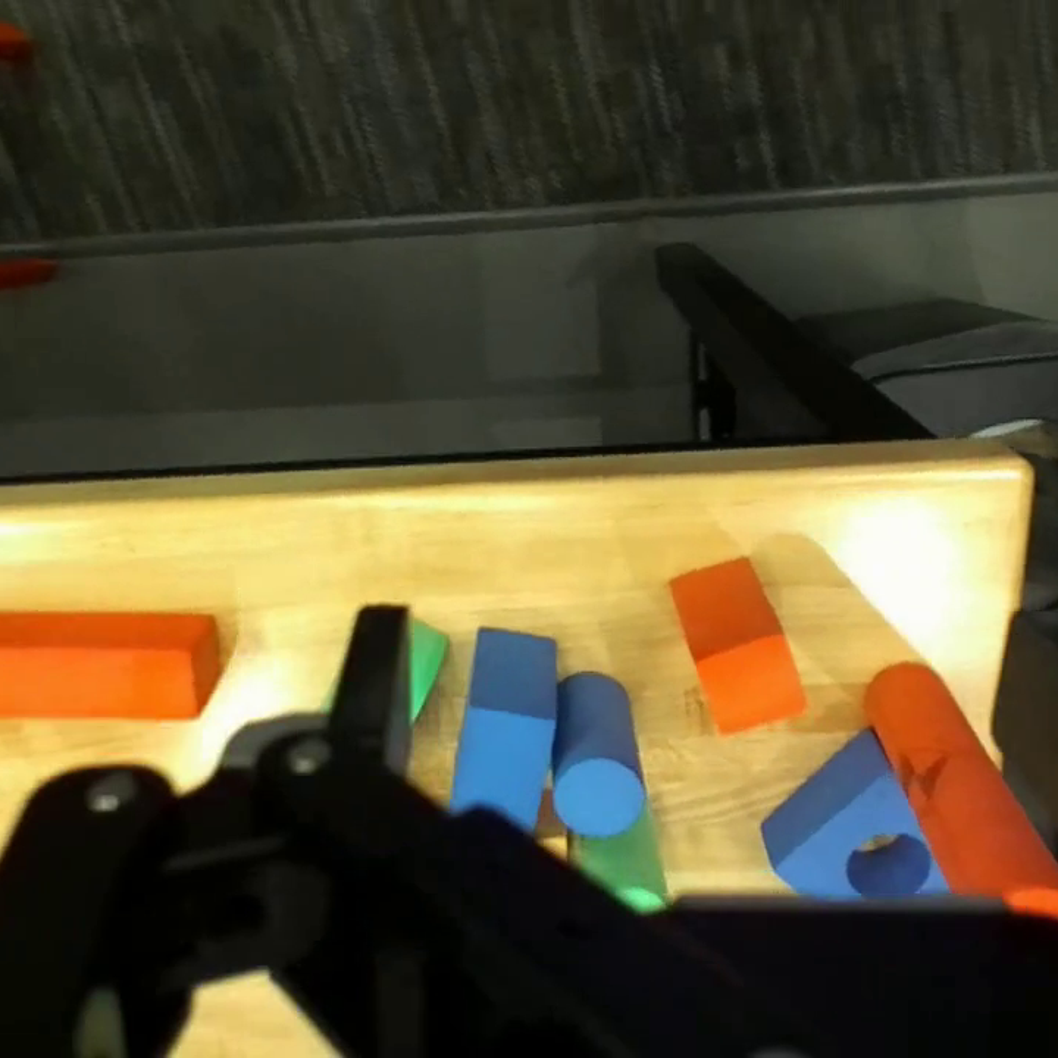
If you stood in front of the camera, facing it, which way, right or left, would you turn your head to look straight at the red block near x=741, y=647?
left
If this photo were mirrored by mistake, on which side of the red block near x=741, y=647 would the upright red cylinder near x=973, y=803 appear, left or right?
left
